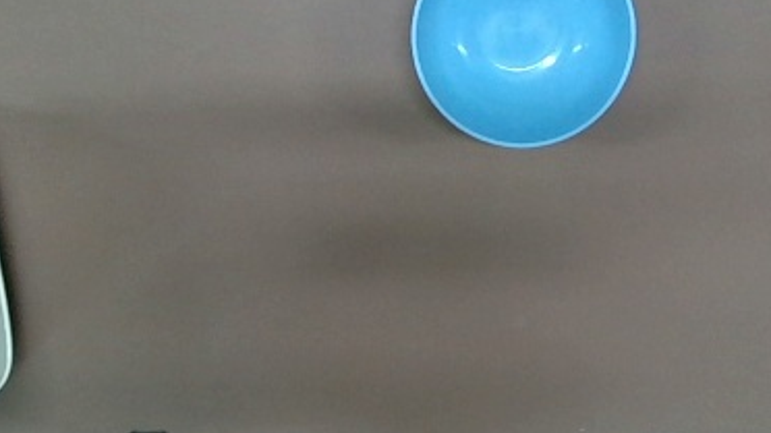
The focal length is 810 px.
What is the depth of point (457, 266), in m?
0.575
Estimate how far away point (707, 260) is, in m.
0.578
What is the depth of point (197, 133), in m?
0.545
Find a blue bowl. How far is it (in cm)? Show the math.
Position in the image: (523, 32)
Opposite edges: (411, 34), (635, 34)
Apparent size = 635 − 411 = 224 px
Real size ≈ 13.3 cm
Depth = focal length × real size ÷ apparent size = 810 × 13.3 ÷ 224 = 48.1 cm
